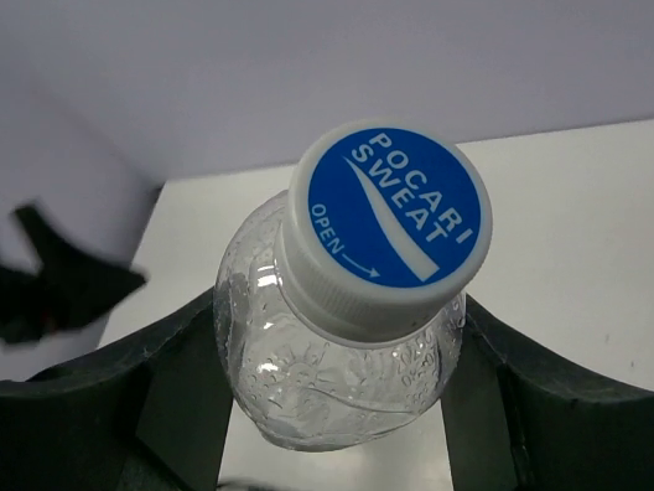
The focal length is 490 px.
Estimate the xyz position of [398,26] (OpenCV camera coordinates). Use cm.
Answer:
(8.3, -25.7, 55.4)

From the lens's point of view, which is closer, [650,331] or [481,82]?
[650,331]

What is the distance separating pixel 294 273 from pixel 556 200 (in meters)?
0.602

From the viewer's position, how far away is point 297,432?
115 mm

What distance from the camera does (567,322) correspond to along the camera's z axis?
1.756 ft

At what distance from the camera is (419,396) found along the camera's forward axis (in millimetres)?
109

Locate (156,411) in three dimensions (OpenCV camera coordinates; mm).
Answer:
(-28, 28, 84)

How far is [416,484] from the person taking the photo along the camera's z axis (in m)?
0.543

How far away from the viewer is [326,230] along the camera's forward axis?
7.7 centimetres

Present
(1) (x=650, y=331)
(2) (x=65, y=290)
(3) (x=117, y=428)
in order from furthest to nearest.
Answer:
1. (1) (x=650, y=331)
2. (2) (x=65, y=290)
3. (3) (x=117, y=428)

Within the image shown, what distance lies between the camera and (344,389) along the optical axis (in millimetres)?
105

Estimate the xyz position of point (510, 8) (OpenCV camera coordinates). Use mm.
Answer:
(199, -257, 500)

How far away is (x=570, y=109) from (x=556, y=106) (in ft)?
0.062

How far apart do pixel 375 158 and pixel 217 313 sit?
2.23 inches

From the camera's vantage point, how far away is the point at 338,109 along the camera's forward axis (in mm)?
702

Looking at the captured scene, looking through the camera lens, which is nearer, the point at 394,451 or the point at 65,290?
the point at 65,290

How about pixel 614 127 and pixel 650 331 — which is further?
pixel 614 127

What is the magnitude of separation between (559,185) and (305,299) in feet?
2.008

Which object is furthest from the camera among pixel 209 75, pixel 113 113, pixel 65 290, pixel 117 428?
pixel 113 113

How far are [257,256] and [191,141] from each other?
0.793m

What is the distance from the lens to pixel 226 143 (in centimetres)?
83.3

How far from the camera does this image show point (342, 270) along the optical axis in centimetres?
7.4

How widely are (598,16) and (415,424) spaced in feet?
1.630
